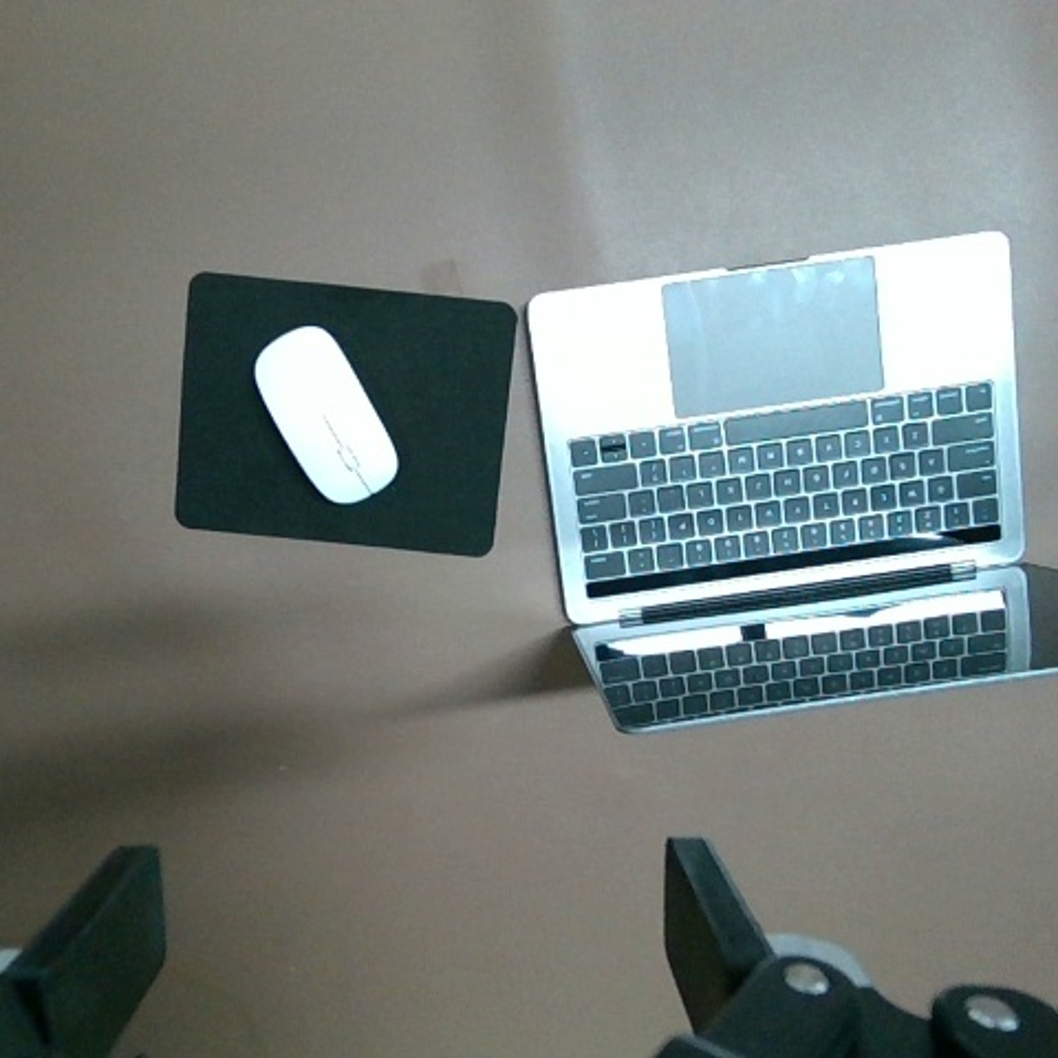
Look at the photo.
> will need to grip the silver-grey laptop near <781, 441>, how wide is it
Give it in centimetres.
30.0 cm
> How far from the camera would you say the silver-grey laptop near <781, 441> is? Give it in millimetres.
540 mm
